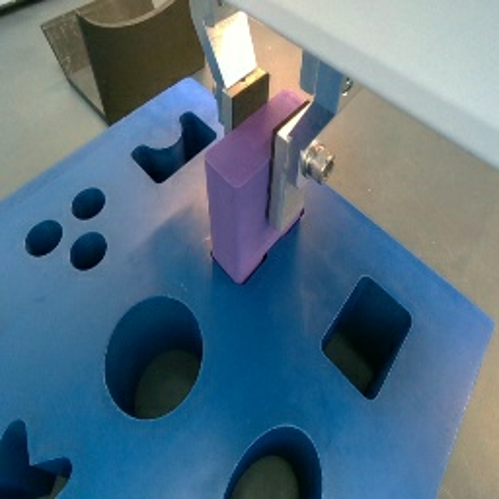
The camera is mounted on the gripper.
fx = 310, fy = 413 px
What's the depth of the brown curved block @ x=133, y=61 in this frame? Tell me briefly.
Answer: Approximately 27.0 centimeters.
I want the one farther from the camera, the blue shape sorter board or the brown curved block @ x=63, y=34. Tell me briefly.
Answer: The more distant is the brown curved block.
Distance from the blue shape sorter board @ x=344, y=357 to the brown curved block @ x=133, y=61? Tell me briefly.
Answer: My estimate is 25.2 centimeters.
